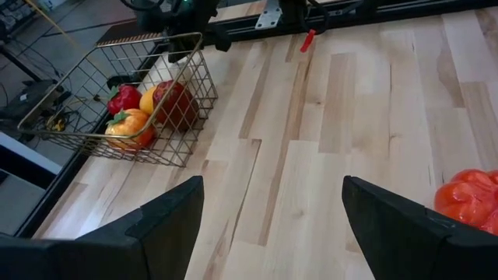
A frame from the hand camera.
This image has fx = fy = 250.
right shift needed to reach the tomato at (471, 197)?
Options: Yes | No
Yes
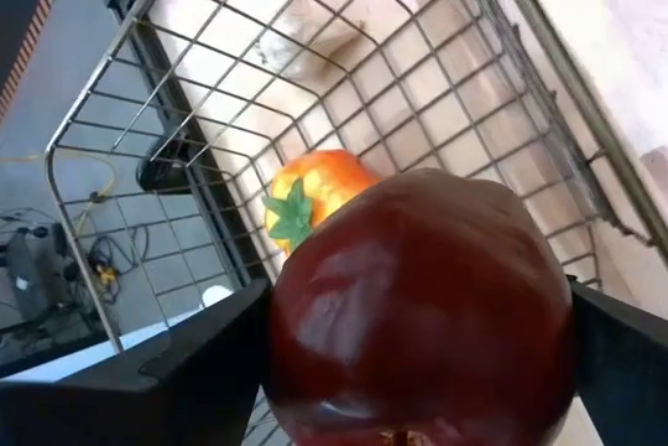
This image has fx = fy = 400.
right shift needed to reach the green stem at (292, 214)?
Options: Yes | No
No
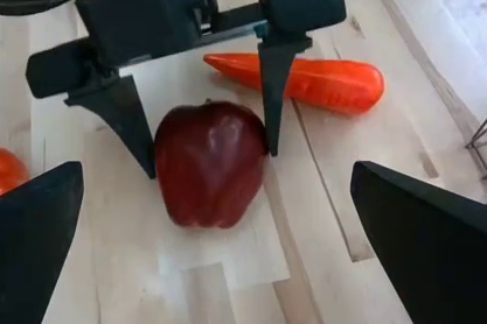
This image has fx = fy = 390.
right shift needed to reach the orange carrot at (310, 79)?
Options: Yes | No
Yes
